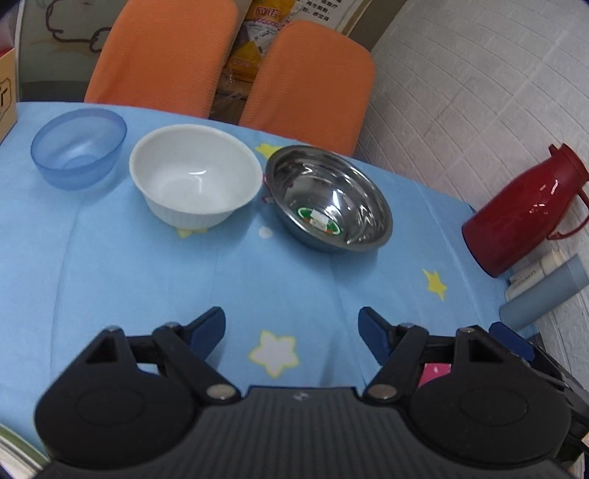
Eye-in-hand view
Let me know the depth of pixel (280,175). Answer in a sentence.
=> Measured from the camera, pixel (280,175) is 27.6 cm away.
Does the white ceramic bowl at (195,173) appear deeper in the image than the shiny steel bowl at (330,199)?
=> no
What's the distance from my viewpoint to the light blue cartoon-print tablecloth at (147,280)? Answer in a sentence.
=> The distance between the lens and the light blue cartoon-print tablecloth at (147,280) is 18.4 cm.
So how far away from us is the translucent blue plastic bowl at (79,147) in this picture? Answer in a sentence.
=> Measured from the camera, the translucent blue plastic bowl at (79,147) is 20.8 cm away.
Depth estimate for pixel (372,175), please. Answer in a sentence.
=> Looking through the camera, pixel (372,175) is about 43.4 cm away.
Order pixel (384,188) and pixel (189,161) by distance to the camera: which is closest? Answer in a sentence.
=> In this photo, of pixel (384,188) and pixel (189,161), the one closer to the camera is pixel (189,161).
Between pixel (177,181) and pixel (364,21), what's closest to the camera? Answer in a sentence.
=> Comparing pixel (177,181) and pixel (364,21), the smaller distance from the camera belongs to pixel (177,181).
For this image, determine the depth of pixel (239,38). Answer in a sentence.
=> The range from the camera to pixel (239,38) is 79.6 cm.
